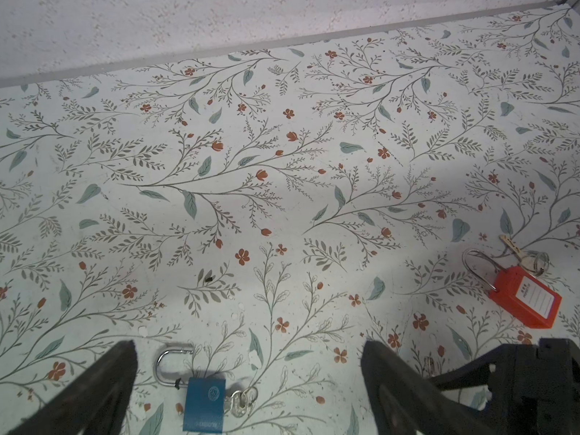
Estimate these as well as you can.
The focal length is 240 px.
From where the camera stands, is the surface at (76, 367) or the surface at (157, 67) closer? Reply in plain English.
Out of the surface at (76, 367) and the surface at (157, 67), closest to the camera is the surface at (76, 367).
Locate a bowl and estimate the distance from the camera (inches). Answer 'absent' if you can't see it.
absent
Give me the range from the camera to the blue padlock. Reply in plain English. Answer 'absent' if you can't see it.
Measured from the camera, the blue padlock is 8.2 inches away.
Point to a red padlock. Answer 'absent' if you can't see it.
(524, 301)
